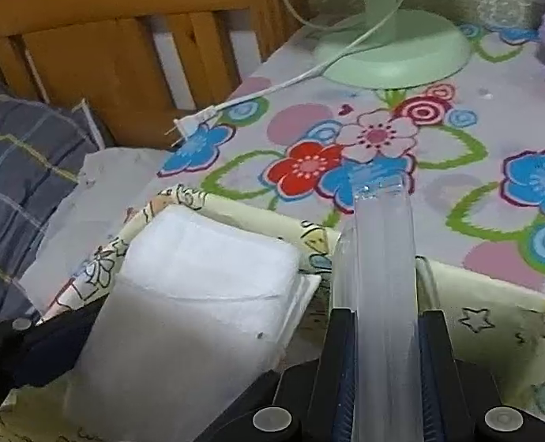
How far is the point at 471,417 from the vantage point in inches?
3.06

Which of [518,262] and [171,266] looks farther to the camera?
[518,262]

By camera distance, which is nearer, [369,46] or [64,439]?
[64,439]

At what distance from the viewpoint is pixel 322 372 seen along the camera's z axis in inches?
3.71

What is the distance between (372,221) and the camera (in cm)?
13.1

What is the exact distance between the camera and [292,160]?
405mm

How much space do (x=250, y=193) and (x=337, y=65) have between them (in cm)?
18.7

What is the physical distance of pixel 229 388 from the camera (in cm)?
14.3

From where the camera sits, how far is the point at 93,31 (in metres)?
0.806

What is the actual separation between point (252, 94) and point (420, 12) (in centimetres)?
22.8

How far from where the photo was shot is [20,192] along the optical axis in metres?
0.799

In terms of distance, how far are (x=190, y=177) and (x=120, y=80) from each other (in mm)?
545

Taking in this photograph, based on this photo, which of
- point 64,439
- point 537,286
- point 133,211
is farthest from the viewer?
point 133,211

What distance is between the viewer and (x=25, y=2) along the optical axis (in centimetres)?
83.3

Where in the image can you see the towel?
[199,294]

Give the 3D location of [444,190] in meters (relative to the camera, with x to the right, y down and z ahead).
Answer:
(0.125, -0.022, 0.341)

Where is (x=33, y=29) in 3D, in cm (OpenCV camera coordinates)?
(-52.1, -38.1, 87.8)

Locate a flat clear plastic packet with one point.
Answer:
[380,246]

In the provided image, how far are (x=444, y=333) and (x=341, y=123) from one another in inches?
13.59
